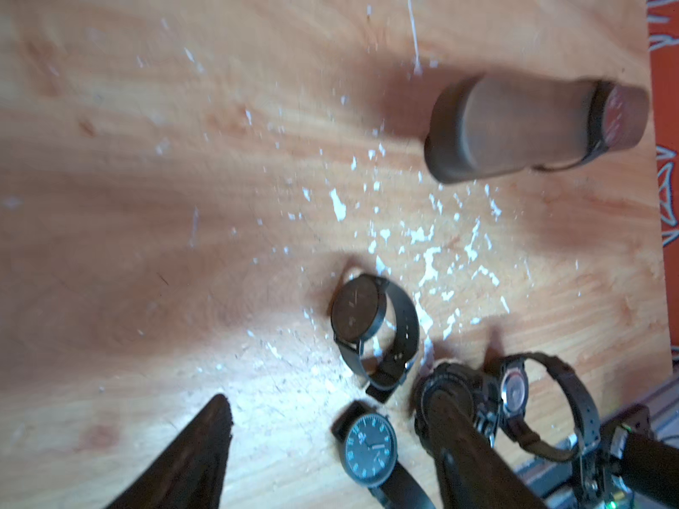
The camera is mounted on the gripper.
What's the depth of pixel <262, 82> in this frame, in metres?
0.176
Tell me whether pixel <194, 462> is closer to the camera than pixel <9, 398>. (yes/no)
Yes.
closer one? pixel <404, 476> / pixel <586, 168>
pixel <404, 476>
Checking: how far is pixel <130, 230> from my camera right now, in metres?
0.140
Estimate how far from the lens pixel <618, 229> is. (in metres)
0.422
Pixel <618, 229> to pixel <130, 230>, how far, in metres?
0.575
